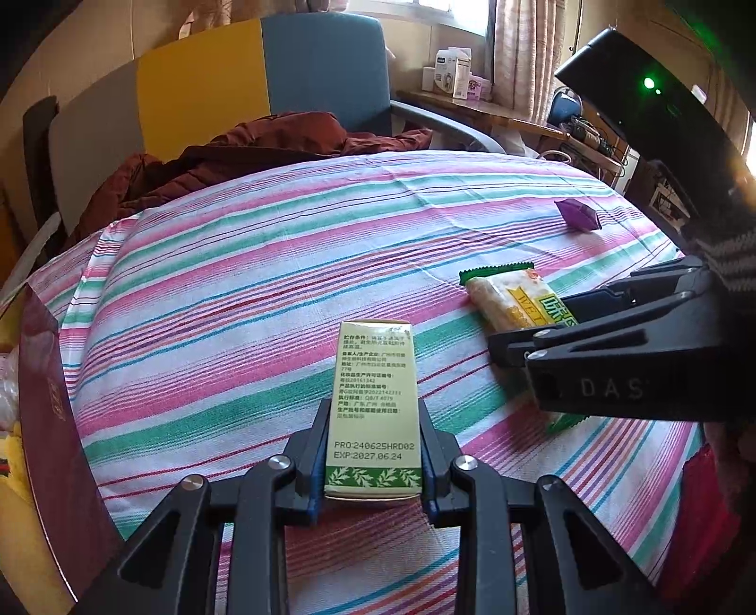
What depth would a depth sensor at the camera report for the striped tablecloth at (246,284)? Looks like 17.8 cm.
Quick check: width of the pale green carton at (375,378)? Approximately 2.9 cm.
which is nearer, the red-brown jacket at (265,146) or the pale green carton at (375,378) The pale green carton is nearer.
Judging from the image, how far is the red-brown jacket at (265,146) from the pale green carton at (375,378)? I'd say 43.5 cm.
